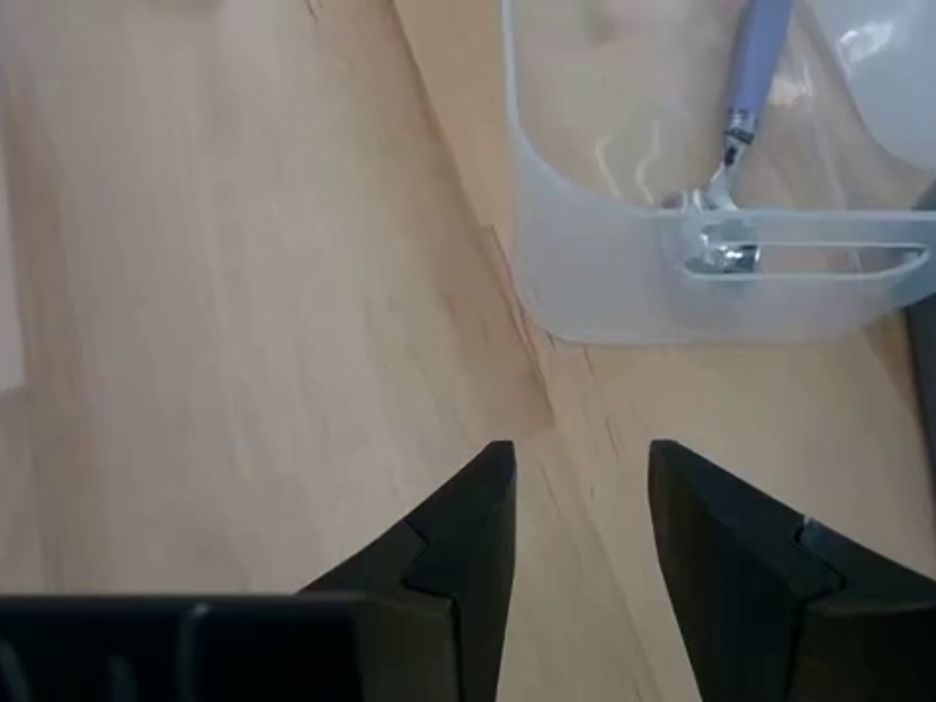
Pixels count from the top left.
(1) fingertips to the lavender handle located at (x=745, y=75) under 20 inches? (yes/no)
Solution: Yes
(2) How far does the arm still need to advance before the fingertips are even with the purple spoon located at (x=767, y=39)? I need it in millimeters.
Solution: 184 millimeters forward.
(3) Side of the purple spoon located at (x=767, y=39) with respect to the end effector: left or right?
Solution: From what I can see, right.
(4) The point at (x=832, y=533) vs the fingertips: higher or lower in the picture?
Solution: The point at (x=832, y=533) is lower in the picture.
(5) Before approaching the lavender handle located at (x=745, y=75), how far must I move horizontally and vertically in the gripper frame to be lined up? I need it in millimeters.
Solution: Move the gripper 71 millimeters right and 71 millimeters up.
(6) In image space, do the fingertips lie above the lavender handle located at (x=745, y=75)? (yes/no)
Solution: No.
